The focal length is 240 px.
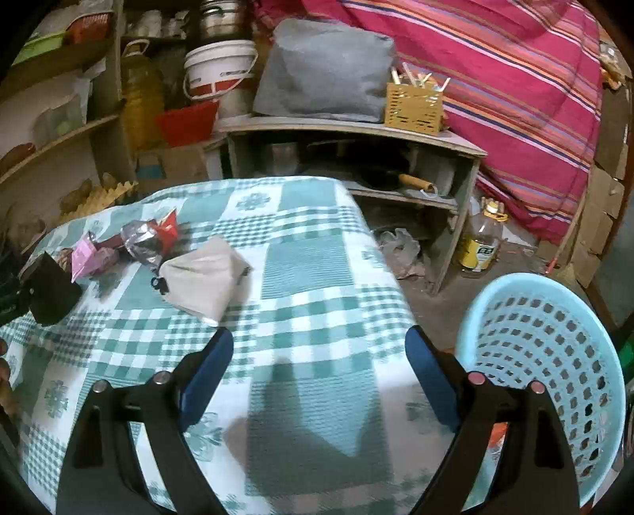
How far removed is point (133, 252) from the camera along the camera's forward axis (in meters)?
0.199

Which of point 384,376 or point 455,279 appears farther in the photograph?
point 455,279

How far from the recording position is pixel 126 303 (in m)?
0.189

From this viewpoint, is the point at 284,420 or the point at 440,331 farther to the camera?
the point at 440,331

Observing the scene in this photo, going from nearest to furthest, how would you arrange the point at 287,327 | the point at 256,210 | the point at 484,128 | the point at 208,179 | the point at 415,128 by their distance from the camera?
the point at 287,327 < the point at 256,210 < the point at 415,128 < the point at 208,179 < the point at 484,128

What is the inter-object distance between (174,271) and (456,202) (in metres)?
0.747

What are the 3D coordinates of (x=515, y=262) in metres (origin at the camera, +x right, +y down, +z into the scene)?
(1.072, 0.015, 1.007)

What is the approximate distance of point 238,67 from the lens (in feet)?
2.169

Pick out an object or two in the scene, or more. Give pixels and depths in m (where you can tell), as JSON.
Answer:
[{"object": "beige paper", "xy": [201, 277], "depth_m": 0.186}, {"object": "oil bottle", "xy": [482, 242], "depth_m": 0.834}, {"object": "wrappers", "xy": [146, 238], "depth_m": 0.202}, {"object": "yellow box", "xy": [416, 103], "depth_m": 0.509}, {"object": "grey bag", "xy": [325, 67], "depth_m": 0.547}, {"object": "light blue trash basket", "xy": [555, 357]}]

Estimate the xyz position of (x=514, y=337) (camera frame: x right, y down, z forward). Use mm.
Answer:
(248, 98, 222)

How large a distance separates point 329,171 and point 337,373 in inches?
30.54

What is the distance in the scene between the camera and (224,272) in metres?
0.190

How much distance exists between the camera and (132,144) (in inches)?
23.56

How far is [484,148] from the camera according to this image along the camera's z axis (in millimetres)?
770

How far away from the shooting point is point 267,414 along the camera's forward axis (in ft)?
0.409

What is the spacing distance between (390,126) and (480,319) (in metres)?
0.600

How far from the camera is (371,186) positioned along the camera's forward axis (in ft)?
2.340

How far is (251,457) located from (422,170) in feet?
2.736
